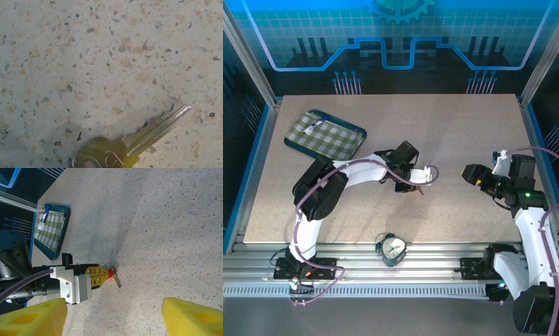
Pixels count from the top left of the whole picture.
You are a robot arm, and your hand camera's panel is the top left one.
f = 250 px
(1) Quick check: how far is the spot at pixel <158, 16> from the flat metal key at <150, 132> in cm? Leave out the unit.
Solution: 4.7
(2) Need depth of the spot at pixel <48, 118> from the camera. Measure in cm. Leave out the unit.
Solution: 10.9
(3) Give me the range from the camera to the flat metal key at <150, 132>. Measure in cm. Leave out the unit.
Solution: 10.0
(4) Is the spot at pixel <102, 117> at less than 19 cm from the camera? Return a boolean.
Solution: true
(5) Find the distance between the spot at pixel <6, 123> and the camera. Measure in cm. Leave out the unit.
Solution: 11.2
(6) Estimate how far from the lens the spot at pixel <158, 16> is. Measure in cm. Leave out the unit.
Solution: 10.4
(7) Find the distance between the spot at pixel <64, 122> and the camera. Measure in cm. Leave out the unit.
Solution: 10.7
